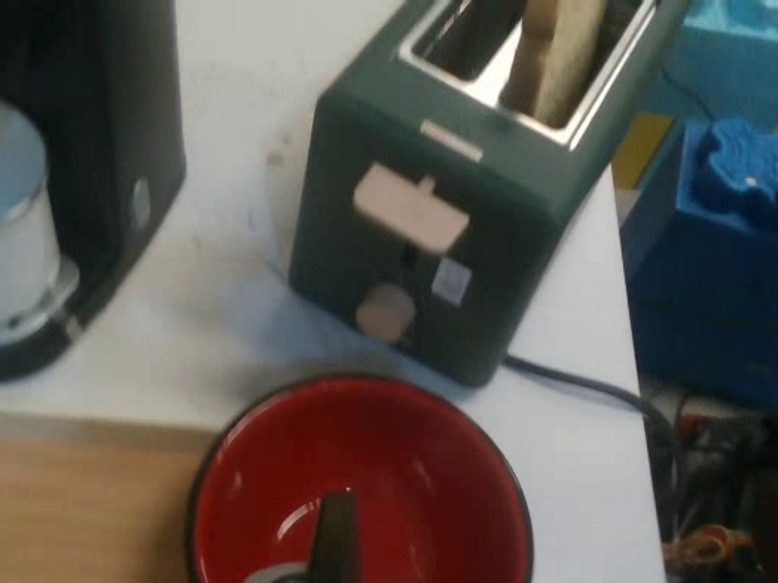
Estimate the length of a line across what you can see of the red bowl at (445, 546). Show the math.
Physical size: about 15.1 cm
Edges: (195, 483), (530, 527)
Apparent size = sqrt((530 - 195)^2 + (527 - 483)^2) = 338 px
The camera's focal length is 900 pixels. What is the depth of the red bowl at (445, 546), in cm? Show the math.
Distance from the camera = focal length * physical size / apparent size = 900 * 15.1 / 338 = 40.2 cm
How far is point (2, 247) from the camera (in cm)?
41.5
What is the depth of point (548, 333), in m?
0.551
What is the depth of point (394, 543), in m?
0.449
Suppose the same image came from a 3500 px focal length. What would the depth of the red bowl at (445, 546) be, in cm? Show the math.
Distance from the camera = focal length * physical size / apparent size = 3500 * 15.1 / 338 = 156.4 cm
